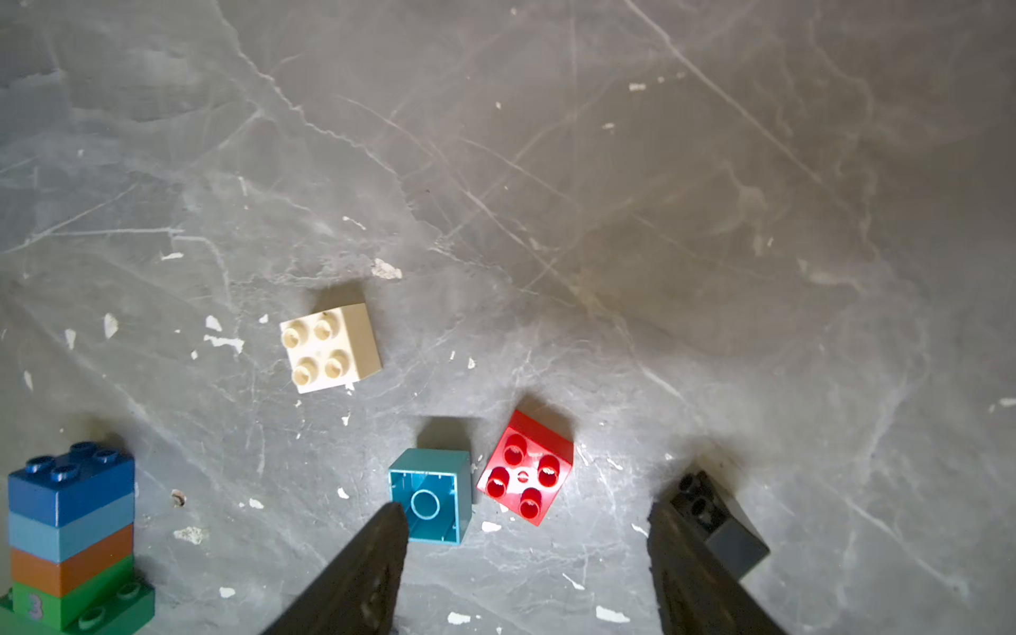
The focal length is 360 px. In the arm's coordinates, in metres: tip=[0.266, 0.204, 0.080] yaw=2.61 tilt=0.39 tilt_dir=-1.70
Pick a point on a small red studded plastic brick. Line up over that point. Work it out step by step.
Small red studded plastic brick: pixel (527, 470)
Where the gripper would land: (547, 416)
Offset right in the image ≈ -0.007 m
Offset up in the image ≈ -0.017 m
Image right, in the arm's axes = (cos(yaw), sin(yaw)) = (cos(2.61), sin(2.61)) = (-0.862, 0.507)
Image up, in the arm's axes = (-sin(yaw), cos(yaw)) = (-0.507, -0.862)
Move = offset right · image right + offset up · image up = -0.007 · (-0.862, 0.507) + (-0.017) · (-0.507, -0.862) = (0.015, 0.011) m
New position = tip + move = (0.266, 0.204) + (0.015, 0.011) = (0.281, 0.215) m
Distance to move = √(0.015² + 0.011²) = 0.019 m
Lined up before moving (within 0.02 m)? 0.019 < 0.02, so yes
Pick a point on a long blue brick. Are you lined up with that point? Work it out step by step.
Long blue brick: pixel (97, 486)
Where the gripper would land: (547, 416)
Offset right in the image ≈ -0.237 m
Offset up in the image ≈ -0.042 m
Image right, in the arm's axes = (cos(yaw), sin(yaw)) = (cos(2.61), sin(2.61)) = (-0.862, 0.507)
Image up, in the arm's axes = (-sin(yaw), cos(yaw)) = (-0.507, -0.862)
Move = offset right · image right + offset up · image up = -0.237 · (-0.862, 0.507) + (-0.042) · (-0.507, -0.862) = (0.226, -0.084) m
New position = tip + move = (0.266, 0.204) + (0.226, -0.084) = (0.492, 0.120) m
Distance to move = √(0.226² + (-0.084)²) = 0.241 m
Lined up (within 0.02 m)? 0.241 ≥ 0.02, so no
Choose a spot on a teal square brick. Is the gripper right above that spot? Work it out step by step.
Teal square brick: pixel (428, 474)
Where the gripper would land: (547, 416)
Offset right in the image ≈ -0.055 m
Offset up in the image ≈ -0.027 m
Image right, in the arm's axes = (cos(yaw), sin(yaw)) = (cos(2.61), sin(2.61)) = (-0.862, 0.507)
Image up, in the arm's axes = (-sin(yaw), cos(yaw)) = (-0.507, -0.862)
Move = offset right · image right + offset up · image up = -0.055 · (-0.862, 0.507) + (-0.027) · (-0.507, -0.862) = (0.061, -0.005) m
New position = tip + move = (0.266, 0.204) + (0.061, -0.005) = (0.327, 0.199) m
Distance to move = √(0.061² + (-0.005)²) = 0.061 m
Lined up (within 0.02 m)? 0.061 ≥ 0.02, so no
